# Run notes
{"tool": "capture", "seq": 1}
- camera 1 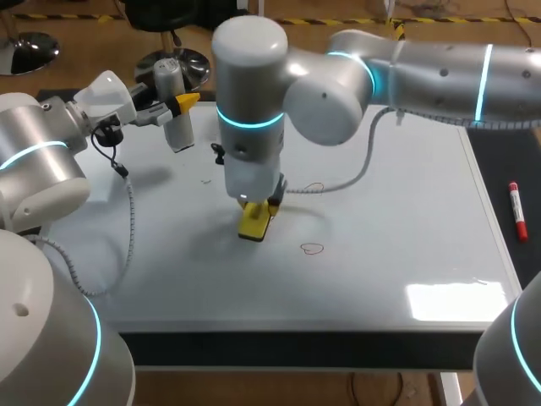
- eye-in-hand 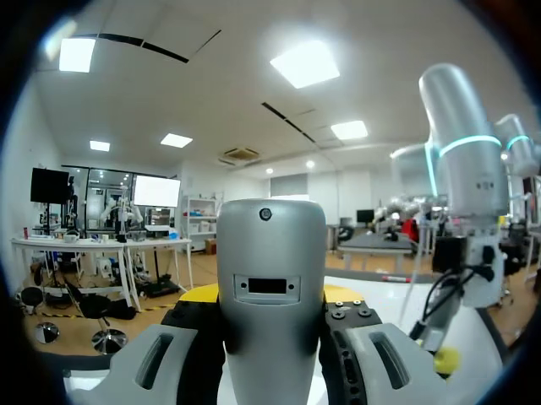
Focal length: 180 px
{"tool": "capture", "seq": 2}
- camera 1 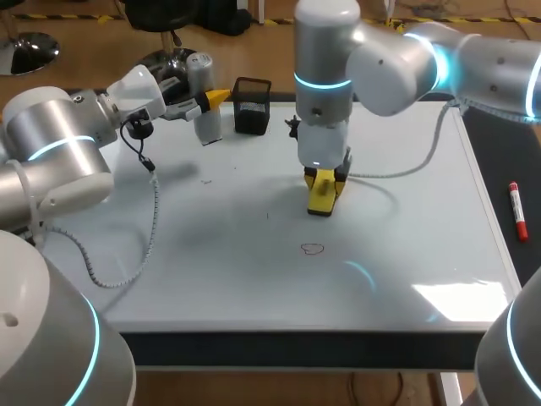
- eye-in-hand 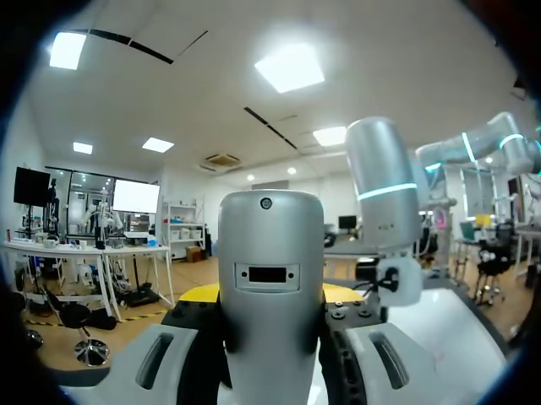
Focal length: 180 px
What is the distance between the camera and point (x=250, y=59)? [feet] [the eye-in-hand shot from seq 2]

4.5 ft

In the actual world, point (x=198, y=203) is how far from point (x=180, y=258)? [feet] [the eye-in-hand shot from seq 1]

5.7 ft

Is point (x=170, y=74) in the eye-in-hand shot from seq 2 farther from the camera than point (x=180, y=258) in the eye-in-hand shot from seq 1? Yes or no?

No

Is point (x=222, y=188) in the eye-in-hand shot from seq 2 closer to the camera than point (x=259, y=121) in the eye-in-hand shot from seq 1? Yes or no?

No

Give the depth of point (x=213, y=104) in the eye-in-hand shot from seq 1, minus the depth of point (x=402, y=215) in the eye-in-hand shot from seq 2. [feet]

6.7 ft

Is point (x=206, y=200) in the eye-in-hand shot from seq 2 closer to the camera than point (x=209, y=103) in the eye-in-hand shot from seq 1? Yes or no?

No

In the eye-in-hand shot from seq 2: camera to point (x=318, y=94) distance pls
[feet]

6.5 ft

